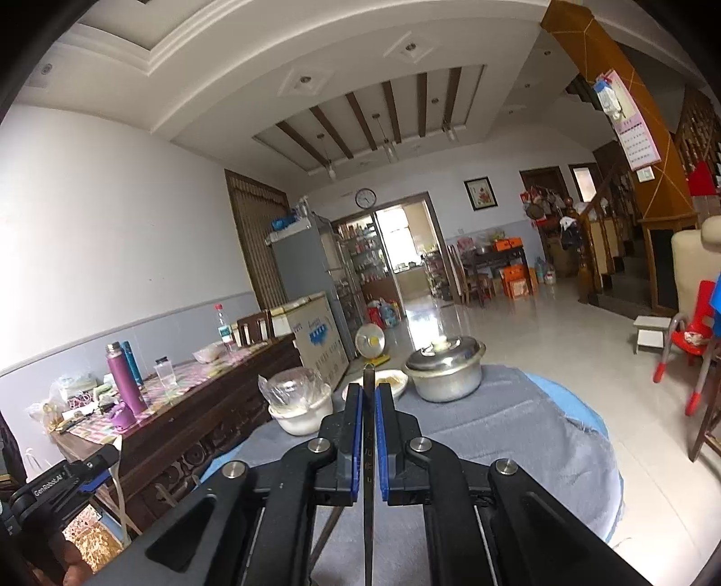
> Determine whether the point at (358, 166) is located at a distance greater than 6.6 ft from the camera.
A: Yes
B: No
A
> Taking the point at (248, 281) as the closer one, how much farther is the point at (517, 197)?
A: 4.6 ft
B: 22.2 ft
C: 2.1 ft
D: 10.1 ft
A
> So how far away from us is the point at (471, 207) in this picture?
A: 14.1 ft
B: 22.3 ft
A
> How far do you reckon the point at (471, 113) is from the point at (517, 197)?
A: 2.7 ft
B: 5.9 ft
B
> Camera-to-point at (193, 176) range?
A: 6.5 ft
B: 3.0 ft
A
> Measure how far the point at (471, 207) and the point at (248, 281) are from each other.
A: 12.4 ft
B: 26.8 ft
A
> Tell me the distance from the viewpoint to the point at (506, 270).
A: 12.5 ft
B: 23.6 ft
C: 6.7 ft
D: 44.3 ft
A
